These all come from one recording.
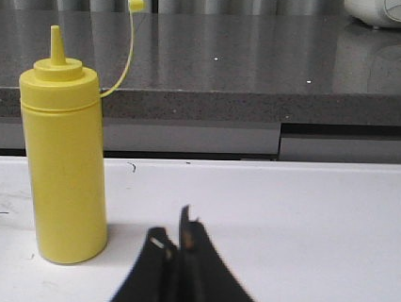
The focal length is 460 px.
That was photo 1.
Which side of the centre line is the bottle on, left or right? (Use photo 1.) left
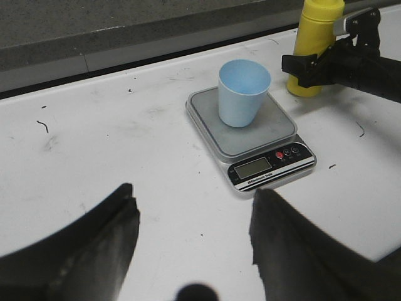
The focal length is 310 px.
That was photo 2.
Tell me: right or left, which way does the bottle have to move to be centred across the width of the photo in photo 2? left
